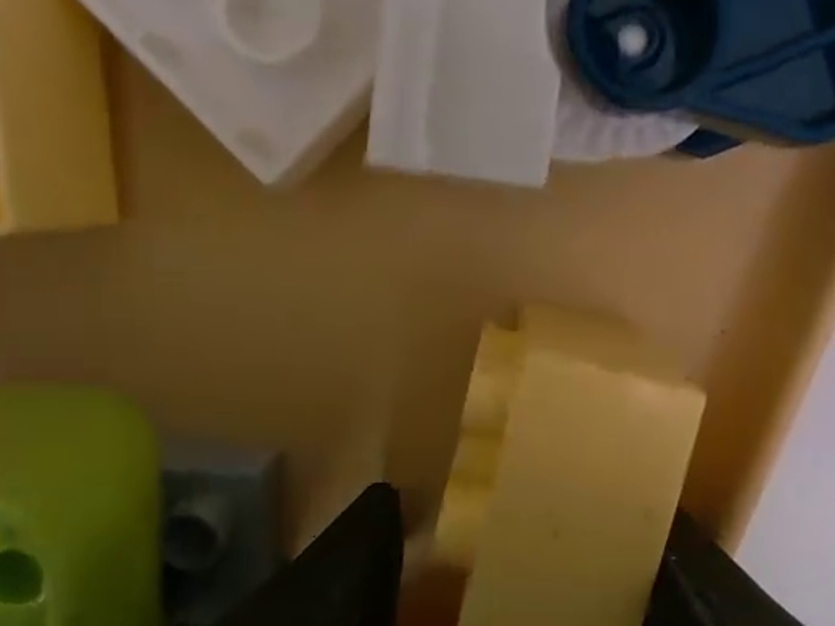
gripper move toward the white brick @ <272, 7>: Left: 29 mm, up: 70 mm, forward: 13 mm
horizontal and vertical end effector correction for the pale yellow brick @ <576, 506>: Right: 7 mm, up: 23 mm
